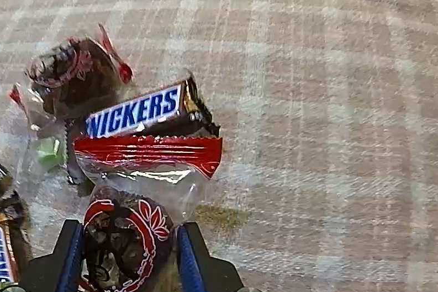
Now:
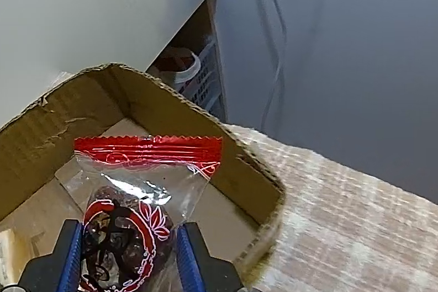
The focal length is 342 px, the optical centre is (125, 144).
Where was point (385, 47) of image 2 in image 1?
out of view
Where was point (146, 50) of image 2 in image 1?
out of view
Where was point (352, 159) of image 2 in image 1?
hidden
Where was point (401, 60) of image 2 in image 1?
out of view
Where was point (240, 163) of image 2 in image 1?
out of view
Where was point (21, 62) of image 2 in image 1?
out of view
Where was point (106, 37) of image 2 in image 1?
out of view
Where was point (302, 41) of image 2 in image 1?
out of view
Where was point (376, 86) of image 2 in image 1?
out of view
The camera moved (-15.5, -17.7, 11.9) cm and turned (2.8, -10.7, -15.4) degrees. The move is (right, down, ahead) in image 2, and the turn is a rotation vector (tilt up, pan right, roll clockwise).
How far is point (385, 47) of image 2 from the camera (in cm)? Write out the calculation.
Match in image 1: out of view, so can't triangulate
Estimated depth ~ 45.2 cm
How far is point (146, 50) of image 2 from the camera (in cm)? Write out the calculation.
Match in image 1: out of view, so can't triangulate
Estimated depth ~ 50.3 cm
